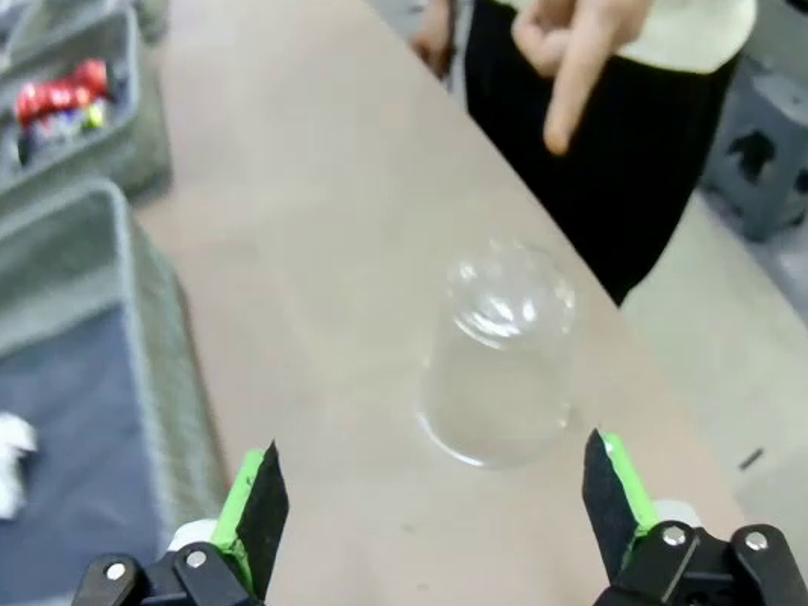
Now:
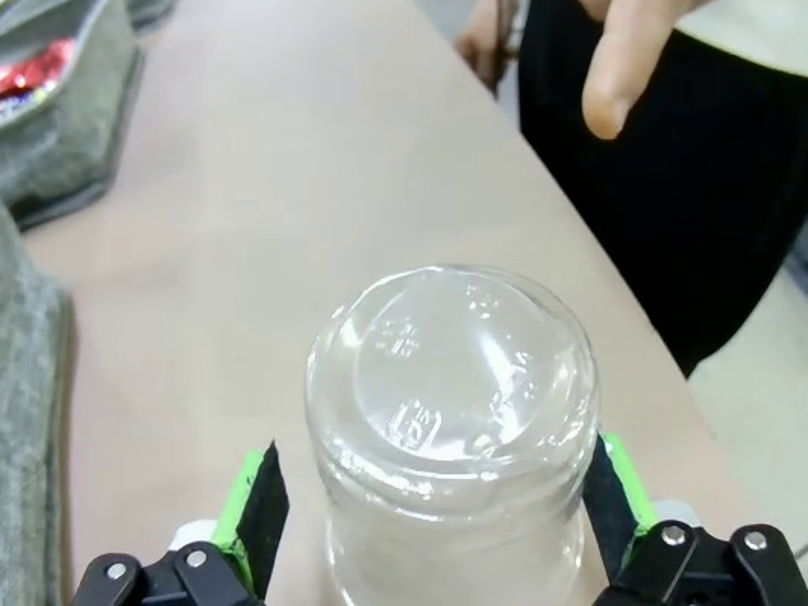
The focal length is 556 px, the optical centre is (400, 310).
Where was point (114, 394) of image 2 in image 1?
[227, 324]
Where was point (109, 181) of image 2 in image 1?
[170, 177]
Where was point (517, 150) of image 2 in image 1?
[475, 141]
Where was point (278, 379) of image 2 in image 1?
[343, 300]
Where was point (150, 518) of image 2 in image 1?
[276, 394]
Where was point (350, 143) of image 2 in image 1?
[356, 141]
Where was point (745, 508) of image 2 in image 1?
[639, 351]
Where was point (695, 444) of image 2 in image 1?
[603, 316]
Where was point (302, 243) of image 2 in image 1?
[339, 214]
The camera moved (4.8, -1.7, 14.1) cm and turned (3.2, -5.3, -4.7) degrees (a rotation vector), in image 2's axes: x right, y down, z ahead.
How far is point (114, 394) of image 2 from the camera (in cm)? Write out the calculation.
Same point in image 1: (227, 324)
Lens distortion: too large to triangulate
Depth ≈ 23.1 cm
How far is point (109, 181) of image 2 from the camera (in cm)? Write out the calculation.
Same point in image 1: (170, 177)
Lens distortion: too large to triangulate
Depth ≈ 34.5 cm
